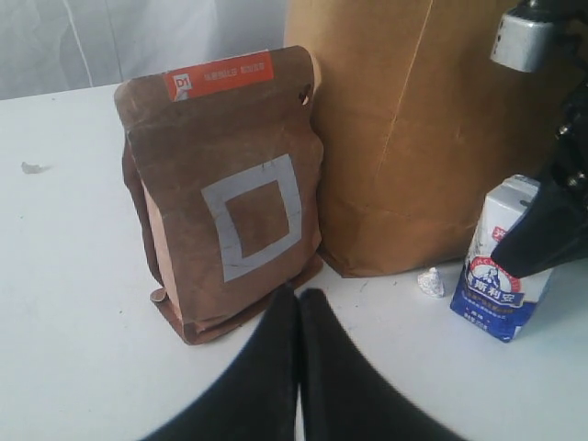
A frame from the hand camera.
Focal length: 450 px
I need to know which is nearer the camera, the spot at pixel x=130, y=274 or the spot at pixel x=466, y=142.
the spot at pixel x=466, y=142
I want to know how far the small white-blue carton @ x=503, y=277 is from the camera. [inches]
11 inches
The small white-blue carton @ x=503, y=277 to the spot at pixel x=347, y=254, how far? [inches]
4 inches
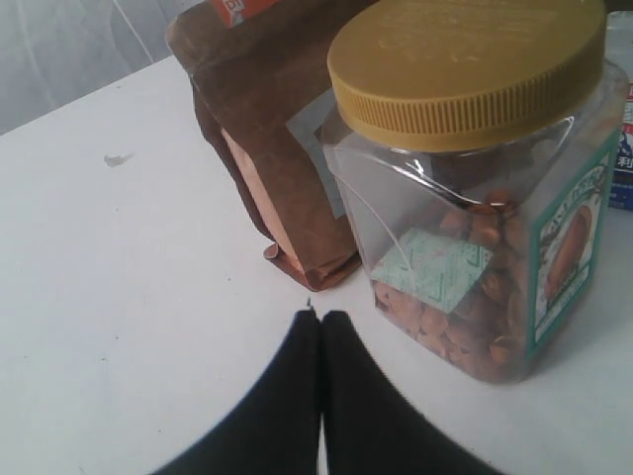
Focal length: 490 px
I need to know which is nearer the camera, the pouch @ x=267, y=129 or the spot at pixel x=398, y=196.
the spot at pixel x=398, y=196
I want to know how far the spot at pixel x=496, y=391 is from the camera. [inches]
9 inches
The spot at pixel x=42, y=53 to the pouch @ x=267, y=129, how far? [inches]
23 inches
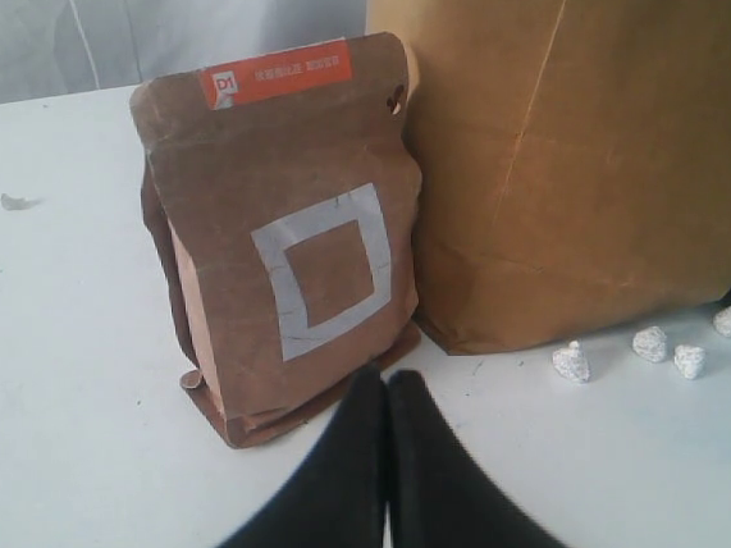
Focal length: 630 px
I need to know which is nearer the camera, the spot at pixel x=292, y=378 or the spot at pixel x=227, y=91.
the spot at pixel x=227, y=91
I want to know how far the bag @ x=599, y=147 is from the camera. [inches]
11 inches
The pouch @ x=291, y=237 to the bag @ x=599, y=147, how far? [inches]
6 inches
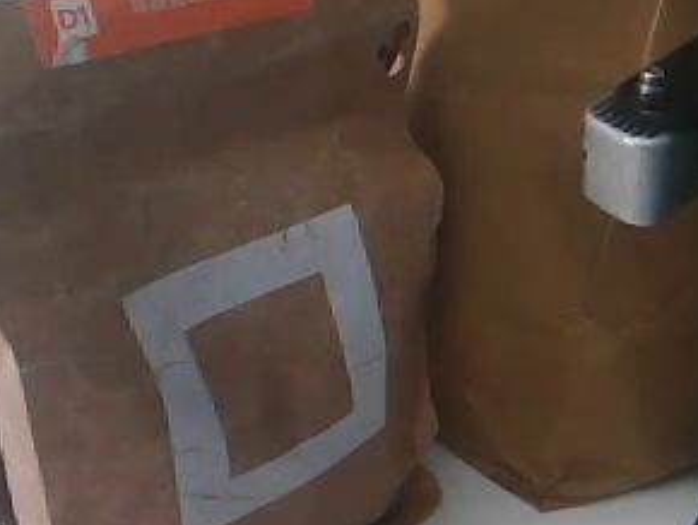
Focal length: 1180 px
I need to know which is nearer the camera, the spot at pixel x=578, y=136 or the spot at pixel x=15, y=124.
the spot at pixel x=15, y=124
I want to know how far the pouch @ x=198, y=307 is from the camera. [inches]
10 inches
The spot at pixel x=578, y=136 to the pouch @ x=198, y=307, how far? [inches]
4 inches
